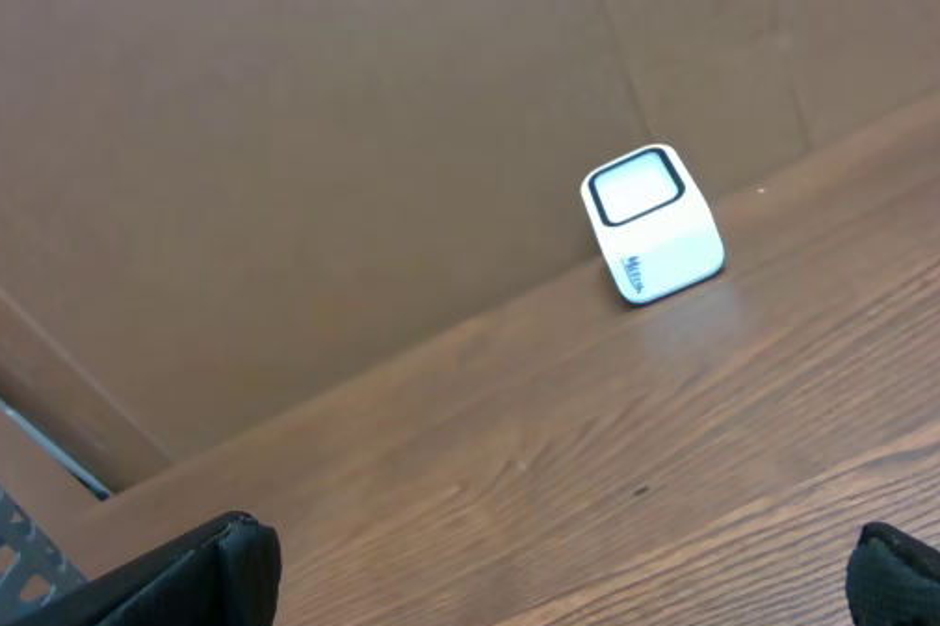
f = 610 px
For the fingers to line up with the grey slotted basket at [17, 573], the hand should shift 24 centimetres to the left.
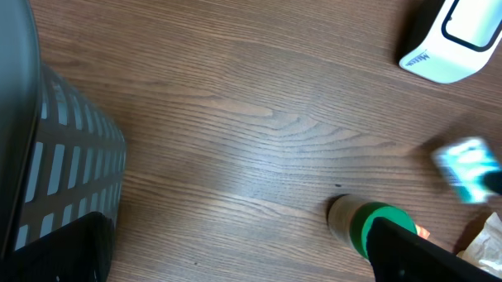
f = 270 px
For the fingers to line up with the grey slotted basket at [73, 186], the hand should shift 11 centimetres to the left.
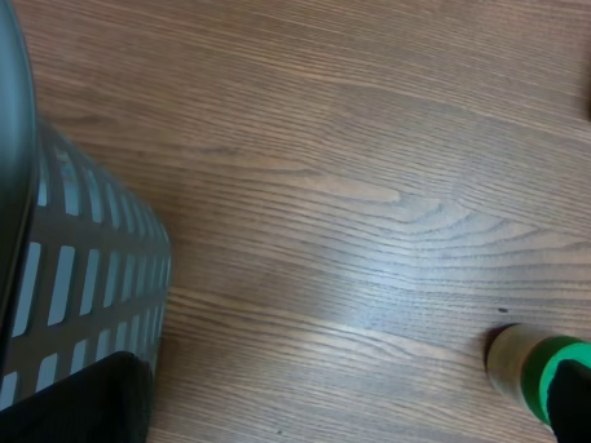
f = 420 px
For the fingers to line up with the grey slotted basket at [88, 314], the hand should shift 10 centimetres to the left.
